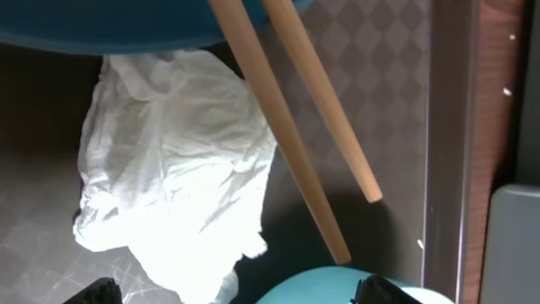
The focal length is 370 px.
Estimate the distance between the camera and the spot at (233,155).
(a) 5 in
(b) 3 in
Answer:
a
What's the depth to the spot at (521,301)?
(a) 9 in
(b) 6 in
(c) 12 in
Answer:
a
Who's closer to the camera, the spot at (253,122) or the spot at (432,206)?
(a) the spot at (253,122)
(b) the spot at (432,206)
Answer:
a
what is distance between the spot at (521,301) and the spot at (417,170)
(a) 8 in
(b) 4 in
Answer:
b
